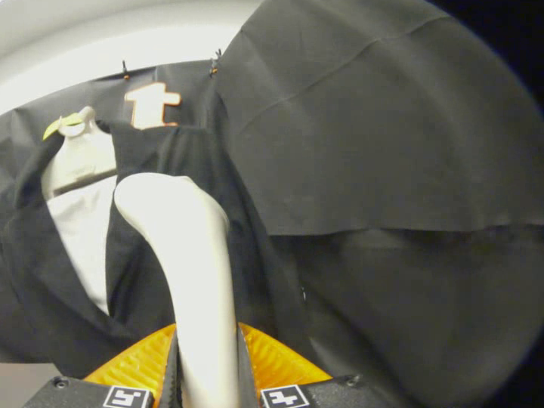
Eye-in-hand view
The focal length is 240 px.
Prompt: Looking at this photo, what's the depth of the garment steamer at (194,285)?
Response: 4.4 inches from the camera.

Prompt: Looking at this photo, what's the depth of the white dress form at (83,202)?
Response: 9.9 inches from the camera.

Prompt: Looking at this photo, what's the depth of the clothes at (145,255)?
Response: 10.4 inches from the camera.

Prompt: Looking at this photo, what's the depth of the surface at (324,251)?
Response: 23.7 inches from the camera.

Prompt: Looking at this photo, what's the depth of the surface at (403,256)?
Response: 16.9 inches from the camera.

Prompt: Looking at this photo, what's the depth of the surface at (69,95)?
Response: 23.3 inches from the camera.

